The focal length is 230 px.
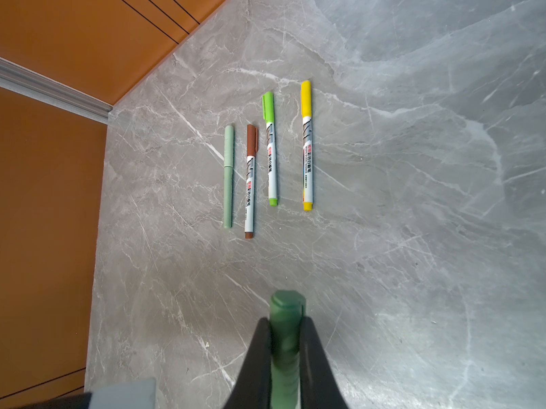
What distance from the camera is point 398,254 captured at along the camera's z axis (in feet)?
0.64

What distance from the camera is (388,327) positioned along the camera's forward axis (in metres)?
0.19

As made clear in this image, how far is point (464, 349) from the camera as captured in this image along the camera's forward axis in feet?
0.53

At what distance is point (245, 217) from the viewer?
0.29 metres

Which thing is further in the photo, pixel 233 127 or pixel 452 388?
pixel 233 127

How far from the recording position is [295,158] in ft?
0.89

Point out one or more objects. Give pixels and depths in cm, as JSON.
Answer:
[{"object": "sage-green pen", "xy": [227, 177], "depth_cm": 32.4}]

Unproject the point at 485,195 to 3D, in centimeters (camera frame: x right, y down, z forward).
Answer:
(16.2, -0.6, 16.4)

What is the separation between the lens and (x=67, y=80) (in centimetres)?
60.2

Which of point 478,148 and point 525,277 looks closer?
point 525,277

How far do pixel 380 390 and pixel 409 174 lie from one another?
17.4 cm

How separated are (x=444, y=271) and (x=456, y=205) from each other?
50mm

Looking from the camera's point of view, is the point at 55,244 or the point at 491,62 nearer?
the point at 491,62

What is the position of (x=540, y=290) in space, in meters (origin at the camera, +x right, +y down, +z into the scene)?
(0.177, 0.053, 0.142)

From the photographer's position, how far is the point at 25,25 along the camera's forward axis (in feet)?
1.54

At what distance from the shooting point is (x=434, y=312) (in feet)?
0.57

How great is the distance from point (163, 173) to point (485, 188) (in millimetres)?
463

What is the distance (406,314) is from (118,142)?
0.68 m
